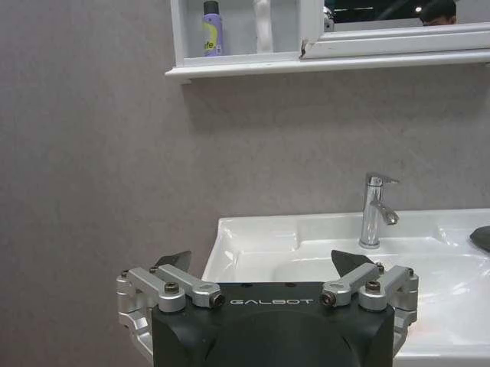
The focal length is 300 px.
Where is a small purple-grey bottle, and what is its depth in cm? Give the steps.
Pixel: (213, 26)
Edge pixels: (204, 28), (222, 28)
Size in pixels = 222 − 204 = 18 px
True size ≈ 4.1 cm
Distance from the camera = focal length × true size / size in pixels = 300 × 4.1 / 18 = 68.3 cm
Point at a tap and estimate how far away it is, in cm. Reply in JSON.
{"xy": [375, 208], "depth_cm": 72.1}
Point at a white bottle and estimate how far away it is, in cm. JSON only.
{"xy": [264, 26], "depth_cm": 64.7}
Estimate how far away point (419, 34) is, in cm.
61.1
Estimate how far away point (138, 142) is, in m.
0.797
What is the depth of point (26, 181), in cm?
83.4
